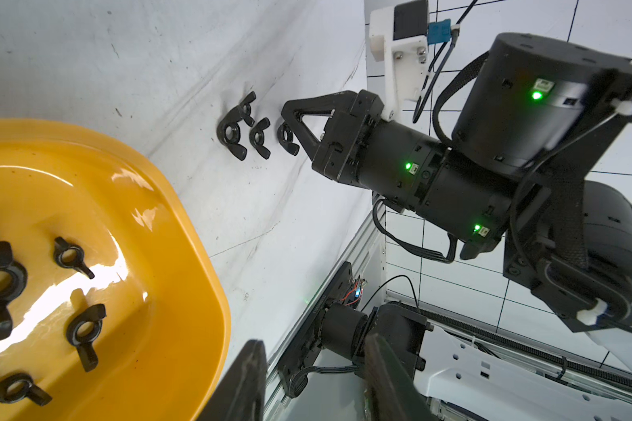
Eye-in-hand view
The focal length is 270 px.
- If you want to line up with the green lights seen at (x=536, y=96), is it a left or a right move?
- My answer: right.
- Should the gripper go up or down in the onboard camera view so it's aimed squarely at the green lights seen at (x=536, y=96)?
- Go up to aim at the green lights seen at (x=536, y=96).
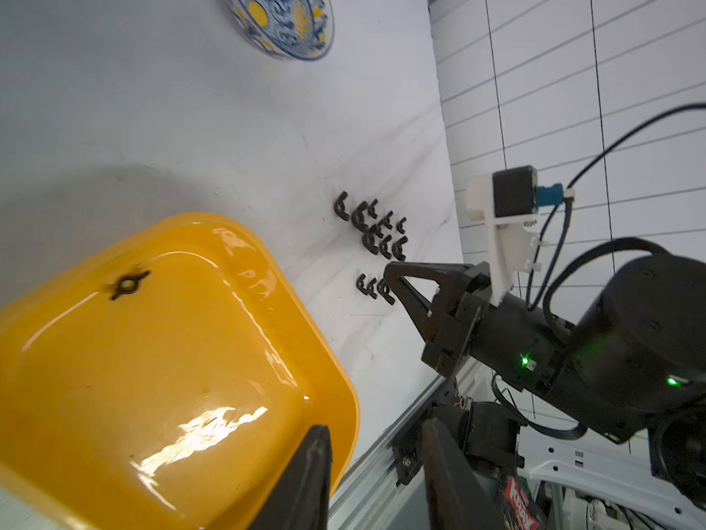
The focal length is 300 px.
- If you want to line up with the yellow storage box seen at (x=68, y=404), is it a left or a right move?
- My answer: left.
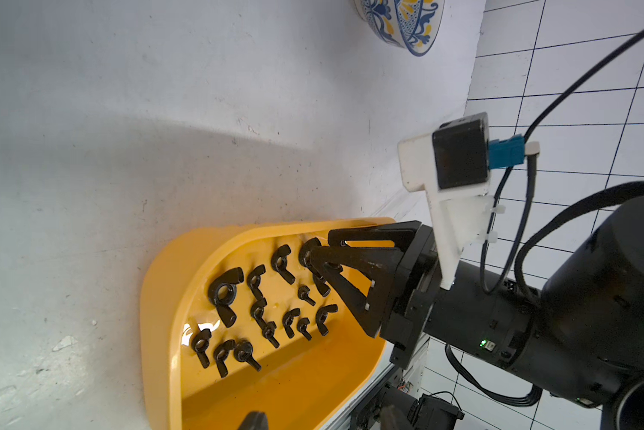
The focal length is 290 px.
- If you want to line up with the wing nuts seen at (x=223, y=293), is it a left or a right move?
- My answer: left.
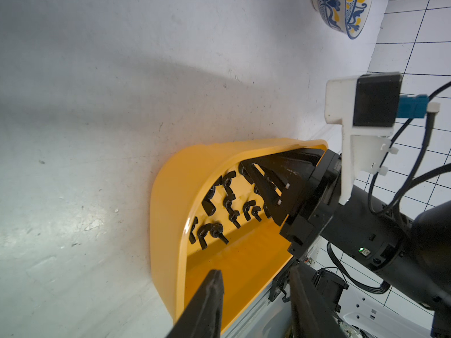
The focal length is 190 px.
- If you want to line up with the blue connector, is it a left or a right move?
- My answer: right.
